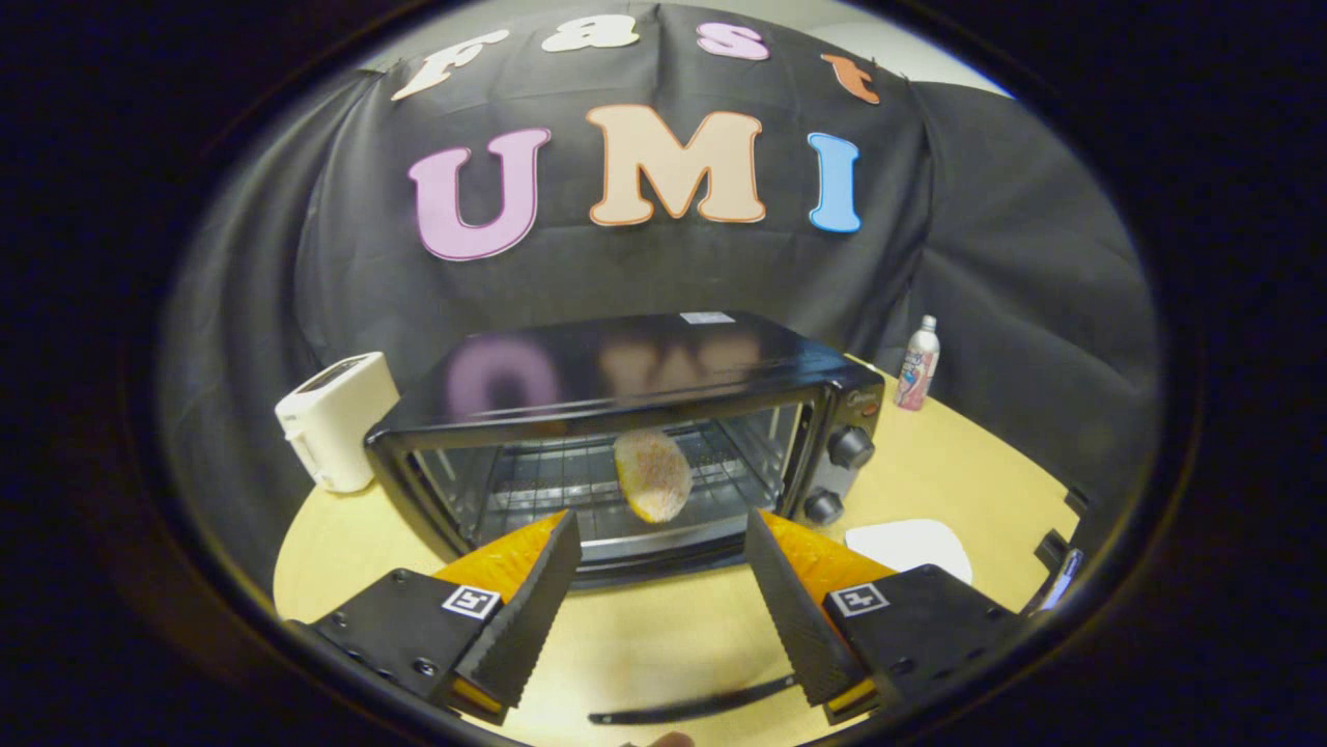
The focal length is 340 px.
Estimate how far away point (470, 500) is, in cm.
21.2
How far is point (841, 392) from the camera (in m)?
0.194
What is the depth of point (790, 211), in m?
0.611
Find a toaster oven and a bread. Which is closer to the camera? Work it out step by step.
Toaster oven: pixel (623, 414), depth ≈ 16.4 cm
Bread: pixel (652, 474), depth ≈ 22.0 cm
Comparison: 16.4 < 22.0
Closer to the camera: toaster oven
